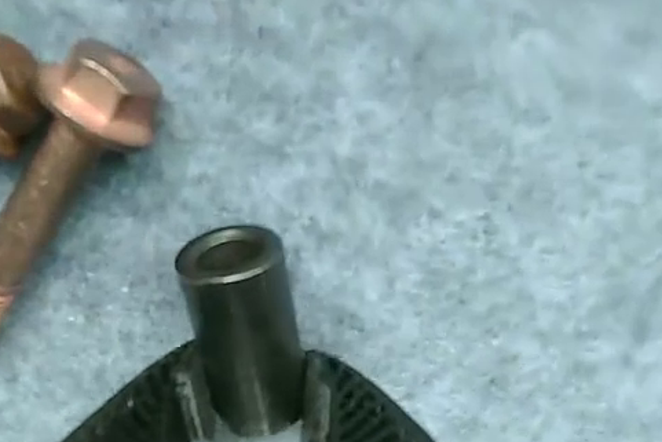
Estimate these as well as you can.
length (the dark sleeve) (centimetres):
3.8
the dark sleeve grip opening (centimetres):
1.7
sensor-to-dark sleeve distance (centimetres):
10.0
